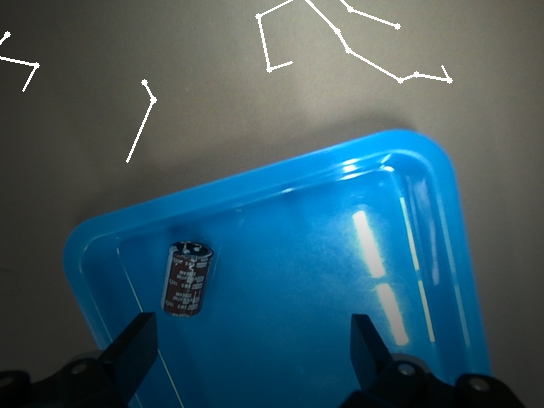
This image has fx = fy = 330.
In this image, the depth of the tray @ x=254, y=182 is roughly 20.1 cm.
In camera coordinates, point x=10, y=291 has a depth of 26.7 cm.
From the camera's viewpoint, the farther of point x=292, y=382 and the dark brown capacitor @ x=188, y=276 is point x=292, y=382.
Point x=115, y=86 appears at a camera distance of 22.6 cm.
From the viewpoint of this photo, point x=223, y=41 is 21.5 cm away.
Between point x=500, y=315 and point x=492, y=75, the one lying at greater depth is point x=500, y=315.
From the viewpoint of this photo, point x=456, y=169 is 22.3 cm away.
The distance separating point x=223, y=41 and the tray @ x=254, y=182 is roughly 9.7 cm.
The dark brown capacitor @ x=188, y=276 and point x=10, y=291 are 16.7 cm apart.
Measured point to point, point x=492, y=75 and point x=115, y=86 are 25.0 cm apart.
